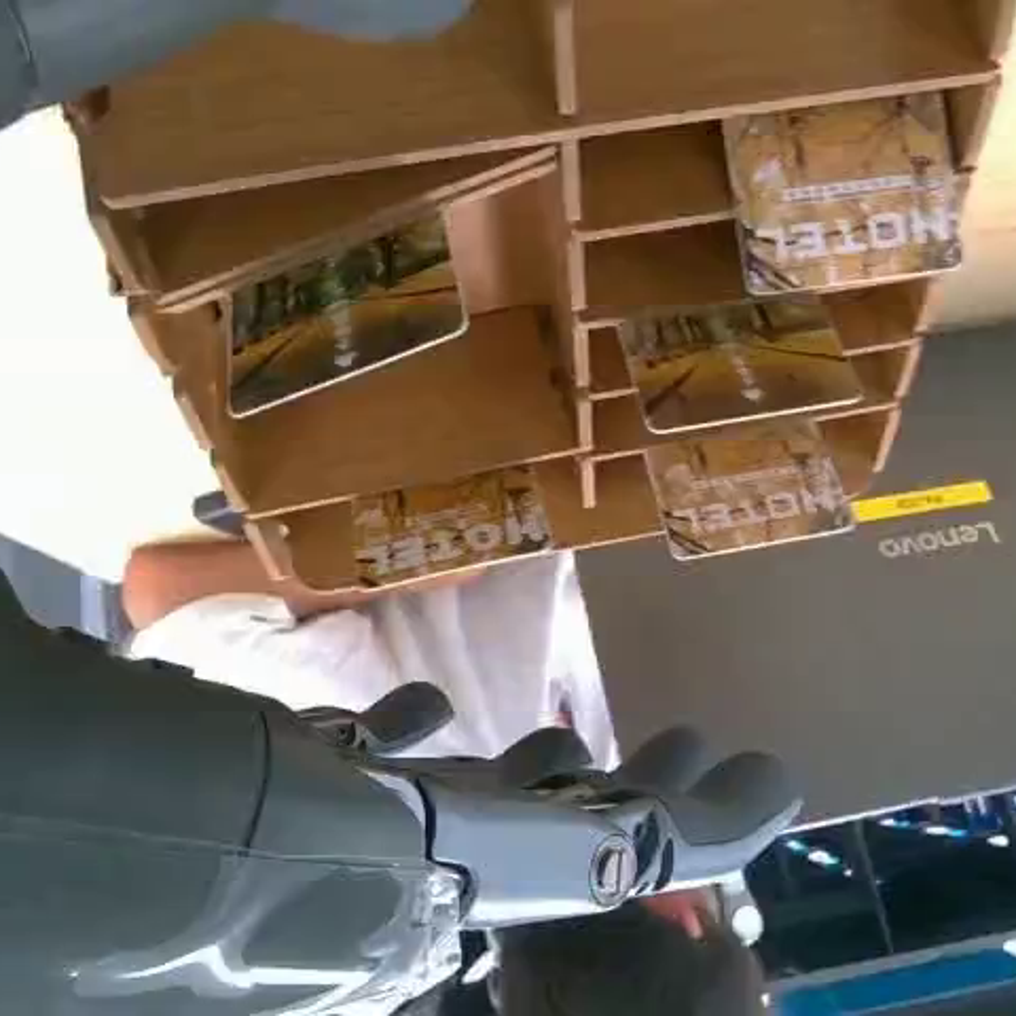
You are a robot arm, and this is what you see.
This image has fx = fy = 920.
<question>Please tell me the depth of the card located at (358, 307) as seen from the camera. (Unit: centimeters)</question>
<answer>Approximately 20.0 cm.</answer>
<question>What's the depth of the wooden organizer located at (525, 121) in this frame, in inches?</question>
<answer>Roughly 7.7 in from the viewpoint.</answer>
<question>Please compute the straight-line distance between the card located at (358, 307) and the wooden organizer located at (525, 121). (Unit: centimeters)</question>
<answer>Close to 5.3 cm.</answer>
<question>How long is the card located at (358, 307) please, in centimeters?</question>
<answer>Looks like 5.3 cm.</answer>
